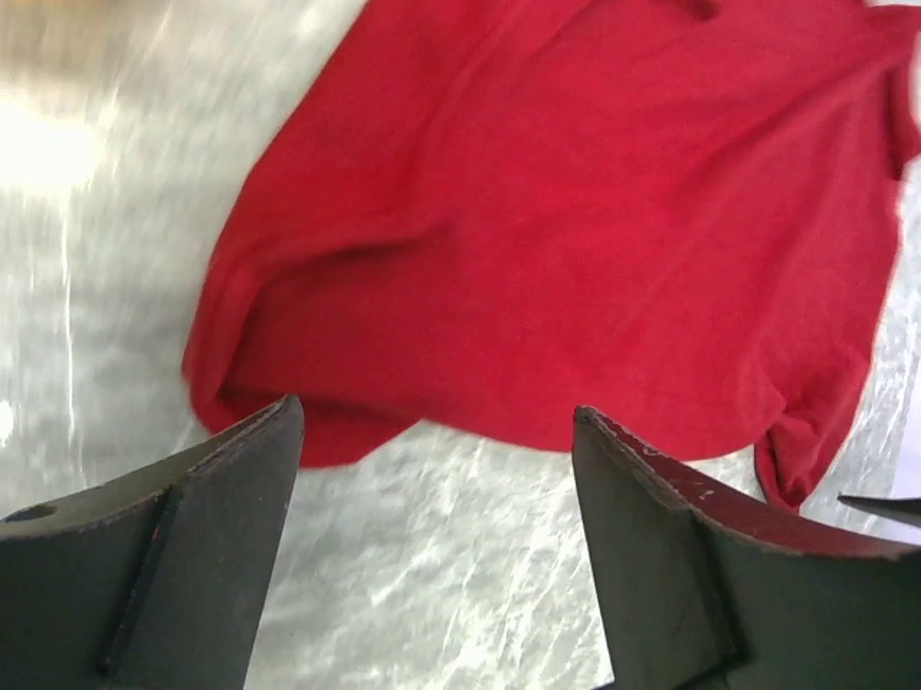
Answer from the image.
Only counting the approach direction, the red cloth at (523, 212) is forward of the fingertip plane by 0.14 meters.
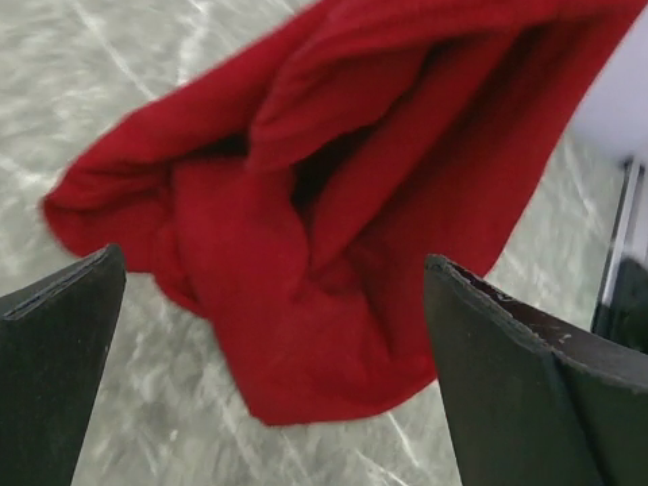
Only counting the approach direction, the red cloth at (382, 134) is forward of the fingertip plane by 0.14 meters.
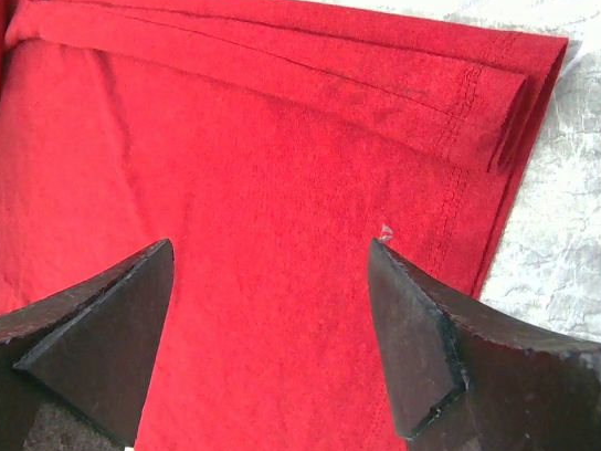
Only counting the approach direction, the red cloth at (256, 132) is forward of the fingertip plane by 0.13 meters.
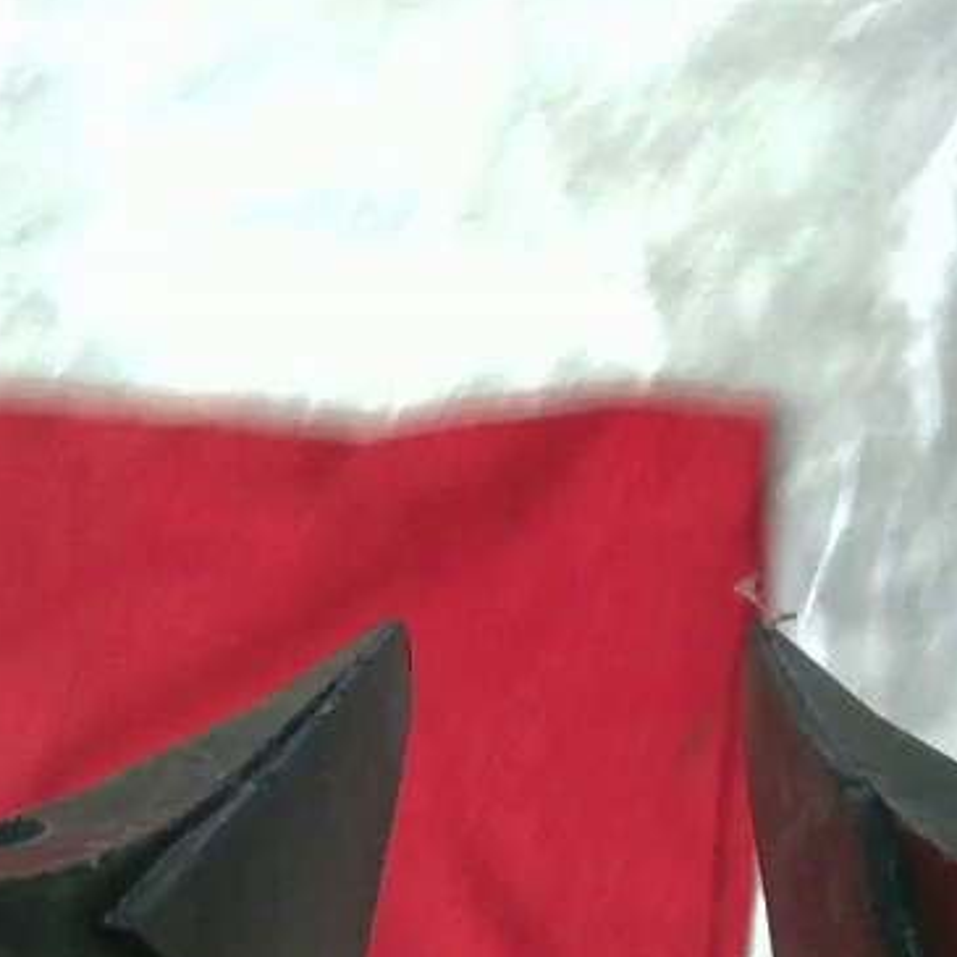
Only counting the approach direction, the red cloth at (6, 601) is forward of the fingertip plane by 0.06 meters.
